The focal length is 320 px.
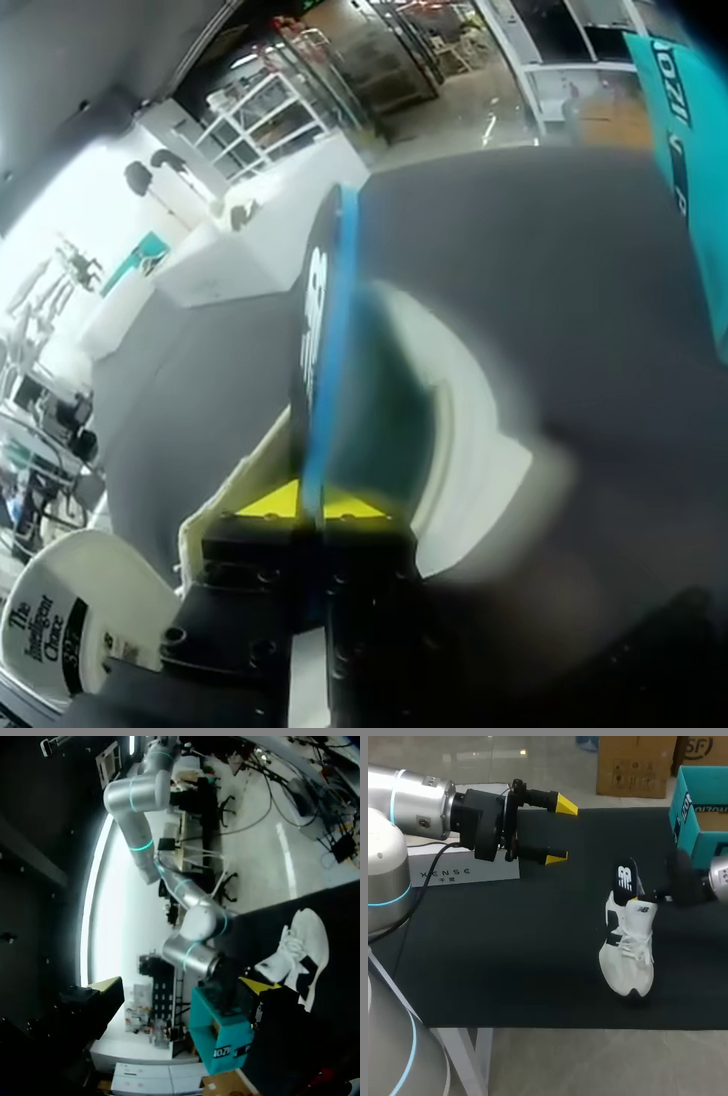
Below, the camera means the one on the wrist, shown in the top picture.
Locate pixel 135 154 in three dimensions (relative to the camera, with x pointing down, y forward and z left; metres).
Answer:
(-3.069, 2.946, 3.091)

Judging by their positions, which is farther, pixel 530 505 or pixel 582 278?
pixel 582 278

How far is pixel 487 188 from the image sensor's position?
0.301 m

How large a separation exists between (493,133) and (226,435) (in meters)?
3.006

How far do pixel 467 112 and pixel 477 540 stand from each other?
3913mm

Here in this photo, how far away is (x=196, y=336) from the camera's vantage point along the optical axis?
18.44 inches

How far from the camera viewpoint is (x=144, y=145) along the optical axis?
3.006m

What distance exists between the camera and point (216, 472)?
257 mm

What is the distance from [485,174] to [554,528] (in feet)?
1.200

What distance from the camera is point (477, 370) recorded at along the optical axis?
0.195 metres

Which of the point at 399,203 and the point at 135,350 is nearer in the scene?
the point at 399,203

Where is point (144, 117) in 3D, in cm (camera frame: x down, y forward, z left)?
(-374.8, 282.9, 304.1)

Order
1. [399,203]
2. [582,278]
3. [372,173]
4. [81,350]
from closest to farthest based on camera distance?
[582,278] < [399,203] < [372,173] < [81,350]

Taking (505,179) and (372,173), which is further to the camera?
(372,173)

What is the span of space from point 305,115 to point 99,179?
293.4 cm

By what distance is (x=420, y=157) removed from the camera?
237.2 cm

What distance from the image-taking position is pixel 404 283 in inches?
10.97

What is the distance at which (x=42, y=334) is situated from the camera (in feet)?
6.107

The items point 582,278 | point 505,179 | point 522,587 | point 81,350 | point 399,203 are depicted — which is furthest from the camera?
point 81,350

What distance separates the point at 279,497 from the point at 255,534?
2.6 cm

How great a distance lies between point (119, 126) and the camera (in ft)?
8.514

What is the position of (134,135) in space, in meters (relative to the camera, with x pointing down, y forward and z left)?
(-3.385, 2.829, 3.135)

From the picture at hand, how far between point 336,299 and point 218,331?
0.374m
